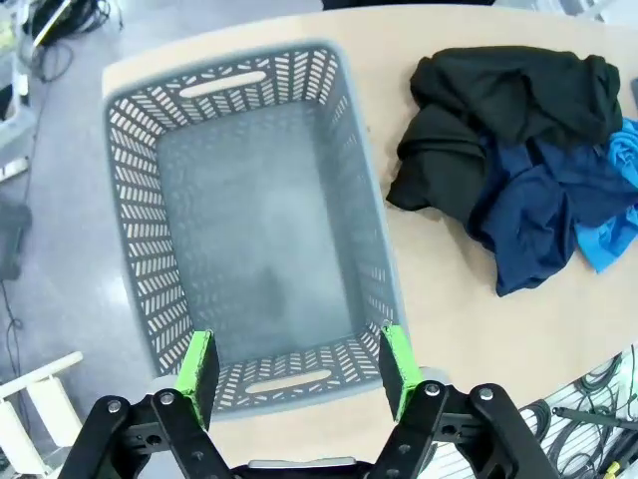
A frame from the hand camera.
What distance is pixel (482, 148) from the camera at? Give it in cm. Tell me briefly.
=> By my estimate, pixel (482, 148) is 32.7cm from the camera.
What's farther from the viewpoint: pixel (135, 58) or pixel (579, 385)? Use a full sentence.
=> Of pixel (135, 58) and pixel (579, 385), the camera is farther from pixel (579, 385).
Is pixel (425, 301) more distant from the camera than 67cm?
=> No
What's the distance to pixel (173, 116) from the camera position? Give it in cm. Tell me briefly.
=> In camera coordinates, pixel (173, 116) has a depth of 34.8cm.
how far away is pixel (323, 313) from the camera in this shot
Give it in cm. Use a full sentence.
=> The distance between the camera and pixel (323, 313) comes out to 40.5cm.
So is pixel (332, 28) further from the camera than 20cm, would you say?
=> Yes
